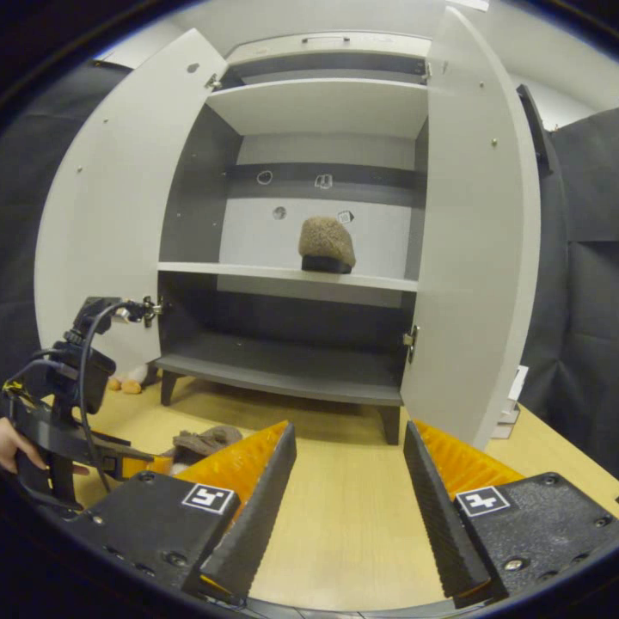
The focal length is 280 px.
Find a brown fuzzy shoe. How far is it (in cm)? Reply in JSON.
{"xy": [327, 254], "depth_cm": 34.7}
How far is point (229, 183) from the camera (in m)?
0.607
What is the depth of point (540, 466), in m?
0.365
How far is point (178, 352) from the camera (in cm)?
46.3
